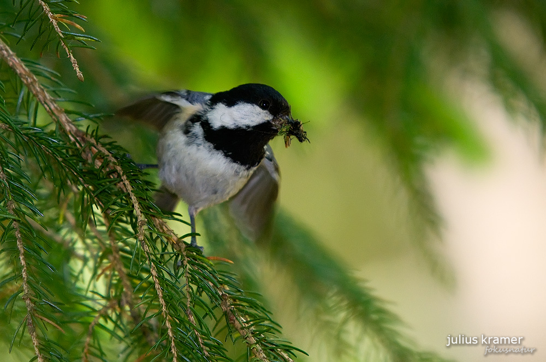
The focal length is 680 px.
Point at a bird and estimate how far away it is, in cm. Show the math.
Location: (219, 150)
Edges: (139, 100), (277, 188)
Apparent span = √((277 − 139)² + (188 − 100)²) = 164 px
Real span ≈ 5.9 cm
Distance = focal length × real span ÷ apparent span = 680 × 5.9 ÷ 164 = 24.5 cm
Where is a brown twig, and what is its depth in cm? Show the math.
Location: (125, 283)
Edges: (102, 213), (150, 345)
Apparent span = √((150 − 102)² + (345 − 213)²) = 140 px
Real span ≈ 4.1 cm
Distance = focal length × real span ÷ apparent span = 680 × 4.1 ÷ 140 = 19.9 cm
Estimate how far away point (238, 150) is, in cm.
24.4
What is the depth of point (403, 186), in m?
0.259
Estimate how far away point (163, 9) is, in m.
0.252
